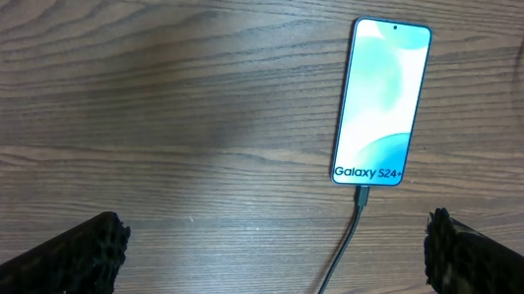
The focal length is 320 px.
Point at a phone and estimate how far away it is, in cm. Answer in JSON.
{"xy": [389, 51], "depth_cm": 29.0}
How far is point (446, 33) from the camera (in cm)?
30.4
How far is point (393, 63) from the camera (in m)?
0.293
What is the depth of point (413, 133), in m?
0.323
